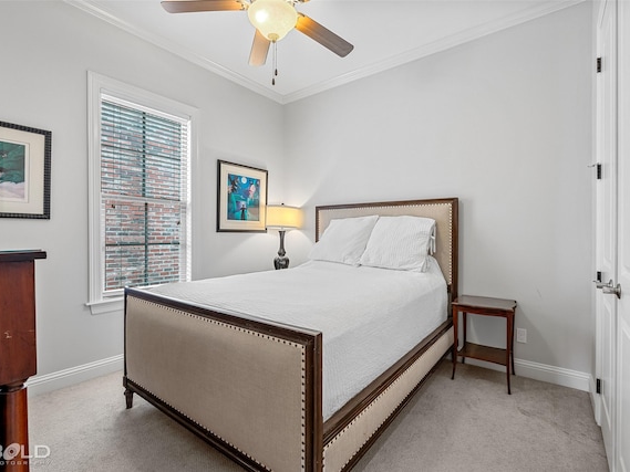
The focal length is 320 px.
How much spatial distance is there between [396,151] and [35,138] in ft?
9.87

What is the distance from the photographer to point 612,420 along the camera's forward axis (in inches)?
57.9

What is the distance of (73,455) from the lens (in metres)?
1.75

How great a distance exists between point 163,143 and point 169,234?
0.90 metres

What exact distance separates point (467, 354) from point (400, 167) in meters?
1.88

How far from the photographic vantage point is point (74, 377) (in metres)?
2.57

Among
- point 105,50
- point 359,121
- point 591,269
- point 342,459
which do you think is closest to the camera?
point 342,459

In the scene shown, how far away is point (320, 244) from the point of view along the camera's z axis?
134 inches

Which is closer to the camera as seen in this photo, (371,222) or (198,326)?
(198,326)

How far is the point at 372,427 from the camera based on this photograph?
1521 mm

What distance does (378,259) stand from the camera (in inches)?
114

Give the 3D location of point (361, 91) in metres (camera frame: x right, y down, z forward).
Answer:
(0.53, -1.65, 3.64)

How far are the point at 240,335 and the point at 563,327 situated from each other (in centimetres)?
249

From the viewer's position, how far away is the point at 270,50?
318 cm

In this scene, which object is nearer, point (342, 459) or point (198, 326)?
point (342, 459)

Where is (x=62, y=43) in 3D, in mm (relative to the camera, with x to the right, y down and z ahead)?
(-1898, -1452, 2509)

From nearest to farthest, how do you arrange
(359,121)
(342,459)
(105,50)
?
(342,459) < (105,50) < (359,121)

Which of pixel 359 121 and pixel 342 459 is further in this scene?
pixel 359 121

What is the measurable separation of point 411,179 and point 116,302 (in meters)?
2.95

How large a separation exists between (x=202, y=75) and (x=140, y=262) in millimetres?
2036

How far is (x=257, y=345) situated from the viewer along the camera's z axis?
4.33ft

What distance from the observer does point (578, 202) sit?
234cm

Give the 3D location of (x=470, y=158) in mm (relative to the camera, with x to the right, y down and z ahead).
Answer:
(1410, -704, 2856)
